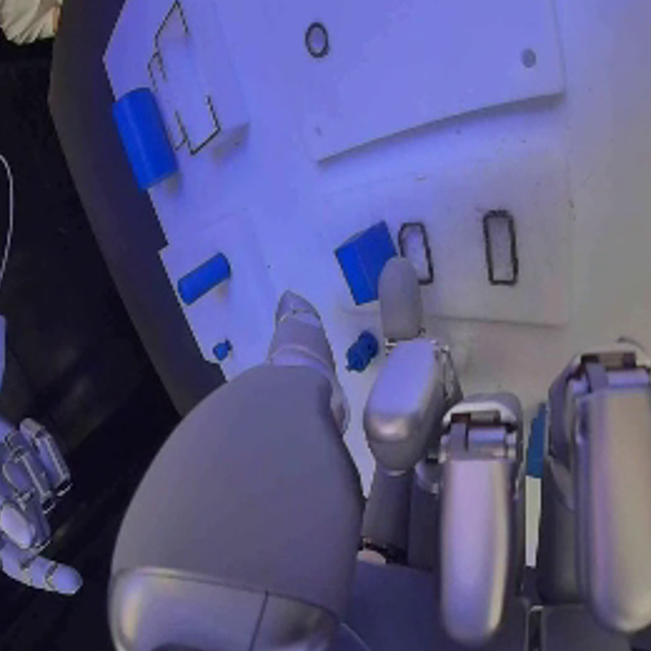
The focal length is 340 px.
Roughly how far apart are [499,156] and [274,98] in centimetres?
11.2

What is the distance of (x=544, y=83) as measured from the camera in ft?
0.277

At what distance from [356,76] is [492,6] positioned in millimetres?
56

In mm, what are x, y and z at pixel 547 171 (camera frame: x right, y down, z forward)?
(74, -44, 96)

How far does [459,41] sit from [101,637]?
3.333 ft

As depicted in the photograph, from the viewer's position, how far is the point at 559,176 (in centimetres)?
9.4

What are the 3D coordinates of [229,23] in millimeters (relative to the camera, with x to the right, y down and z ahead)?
(-53, -131, 156)

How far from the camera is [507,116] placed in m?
0.101

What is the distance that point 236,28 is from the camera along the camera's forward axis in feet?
0.508

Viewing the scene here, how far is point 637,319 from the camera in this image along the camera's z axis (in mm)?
94

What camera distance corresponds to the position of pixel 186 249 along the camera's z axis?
26.5 centimetres

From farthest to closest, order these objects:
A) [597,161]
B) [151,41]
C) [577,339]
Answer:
[151,41], [577,339], [597,161]

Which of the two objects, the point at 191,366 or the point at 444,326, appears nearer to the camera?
the point at 444,326

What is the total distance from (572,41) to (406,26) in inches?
2.23

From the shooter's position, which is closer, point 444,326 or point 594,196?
point 594,196

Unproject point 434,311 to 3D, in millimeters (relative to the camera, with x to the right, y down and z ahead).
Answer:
(48, -5, 147)

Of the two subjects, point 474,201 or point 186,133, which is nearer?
point 474,201

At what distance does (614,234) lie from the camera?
0.300 ft

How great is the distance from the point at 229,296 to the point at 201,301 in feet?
0.145

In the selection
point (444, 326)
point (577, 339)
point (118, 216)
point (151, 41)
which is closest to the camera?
point (577, 339)

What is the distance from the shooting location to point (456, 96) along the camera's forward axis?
0.340 feet

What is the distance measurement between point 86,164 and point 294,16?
40.6 centimetres

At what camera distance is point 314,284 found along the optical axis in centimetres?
19.8
